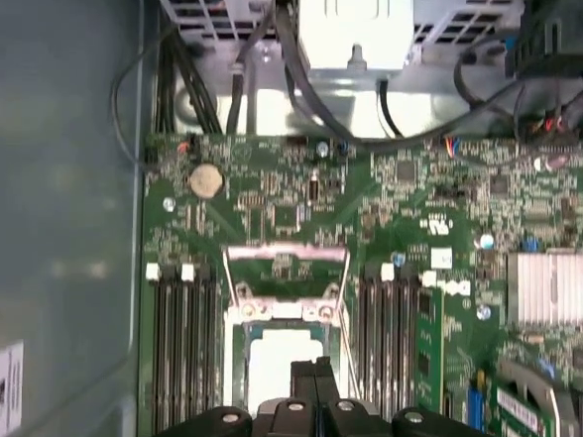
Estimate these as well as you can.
Can you measure the cpu cover at [287, 249] to the point at [231, 191]? approx. 4.9 cm
How far off is the point at [443, 239] from whoever took this picture? approx. 24.3 cm
Checking: how far is the cpu cover at [287, 249] from my camera right now? approx. 24.1 cm
Tell me how far into the scene the point at [298, 137] sits, measured from the camera. approx. 24.3 cm
Say the depth of the point at [518, 257]. approx. 23.2 cm
Range to the point at [231, 191]? approx. 24.3 cm
Depth estimate for the point at [463, 5], please. approx. 20.8 cm
